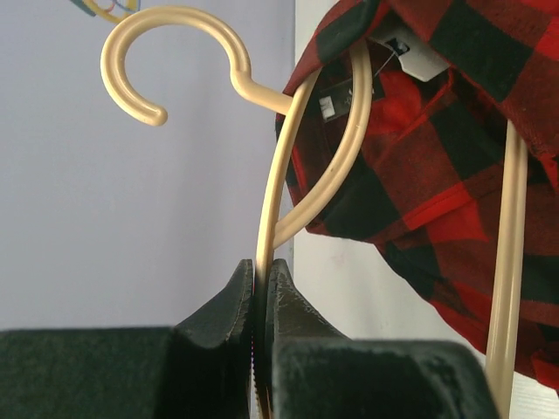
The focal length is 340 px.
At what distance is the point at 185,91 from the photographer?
1.979 feet

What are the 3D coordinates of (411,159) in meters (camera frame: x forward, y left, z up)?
(0.199, -0.075, 0.031)

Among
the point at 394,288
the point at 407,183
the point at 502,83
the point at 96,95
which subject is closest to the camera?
the point at 502,83

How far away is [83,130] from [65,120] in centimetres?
2.6

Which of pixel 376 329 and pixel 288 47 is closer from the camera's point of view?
pixel 376 329

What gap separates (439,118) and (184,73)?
53.6 centimetres

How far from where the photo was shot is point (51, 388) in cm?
3.0

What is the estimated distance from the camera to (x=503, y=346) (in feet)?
0.409

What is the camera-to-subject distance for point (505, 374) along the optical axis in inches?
4.82

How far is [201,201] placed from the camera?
585mm

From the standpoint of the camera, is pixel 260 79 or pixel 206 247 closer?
pixel 206 247

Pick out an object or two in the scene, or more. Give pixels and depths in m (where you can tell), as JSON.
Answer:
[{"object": "white tag", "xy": [420, 54], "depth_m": 0.164}, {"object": "hanger", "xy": [174, 16]}]

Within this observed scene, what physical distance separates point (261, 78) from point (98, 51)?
30.6 cm

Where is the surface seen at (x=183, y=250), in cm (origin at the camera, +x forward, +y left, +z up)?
(55.3, 16.3, -6.3)

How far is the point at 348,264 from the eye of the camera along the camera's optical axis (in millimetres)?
502

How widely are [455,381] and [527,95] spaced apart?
0.150m

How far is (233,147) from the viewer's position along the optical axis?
64.0cm

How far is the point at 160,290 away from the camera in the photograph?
1.713ft
